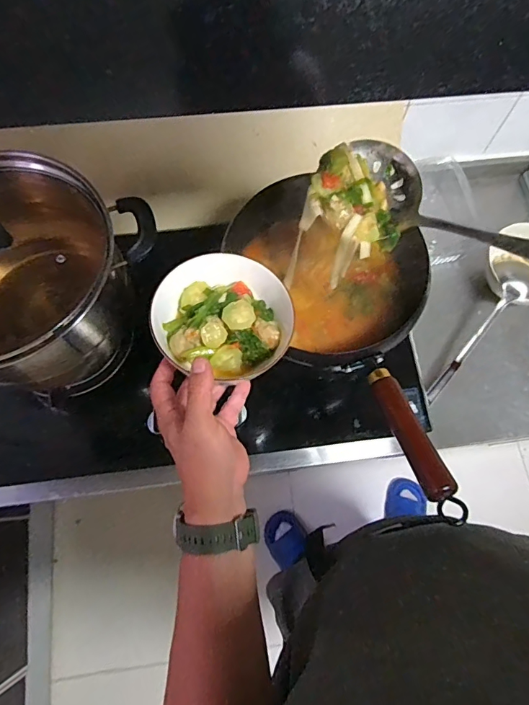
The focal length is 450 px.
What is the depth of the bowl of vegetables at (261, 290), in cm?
45.6
